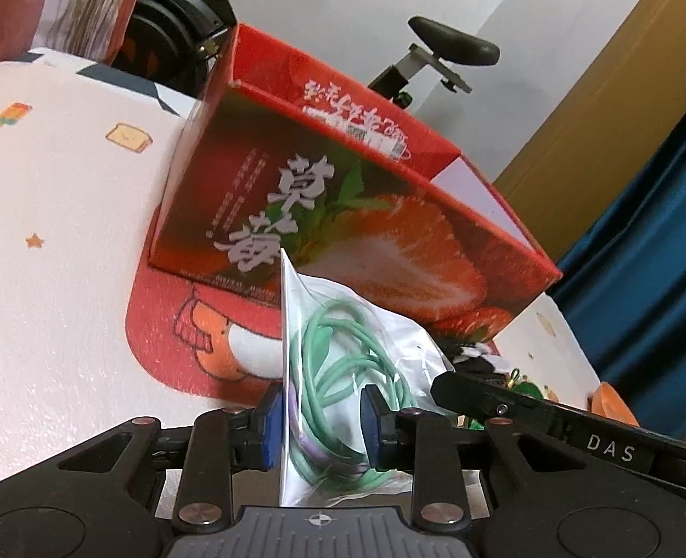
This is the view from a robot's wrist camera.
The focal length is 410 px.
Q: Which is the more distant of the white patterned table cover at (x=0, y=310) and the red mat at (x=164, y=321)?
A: The red mat
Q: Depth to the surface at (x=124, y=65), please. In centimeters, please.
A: 74.5 centimeters
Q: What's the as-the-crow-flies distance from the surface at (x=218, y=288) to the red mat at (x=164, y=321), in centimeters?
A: 4.9 centimeters
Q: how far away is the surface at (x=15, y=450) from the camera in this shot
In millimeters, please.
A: 116 millimeters
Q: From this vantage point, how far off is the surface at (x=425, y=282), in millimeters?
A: 285 millimeters
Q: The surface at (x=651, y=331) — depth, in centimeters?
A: 75.2 centimeters
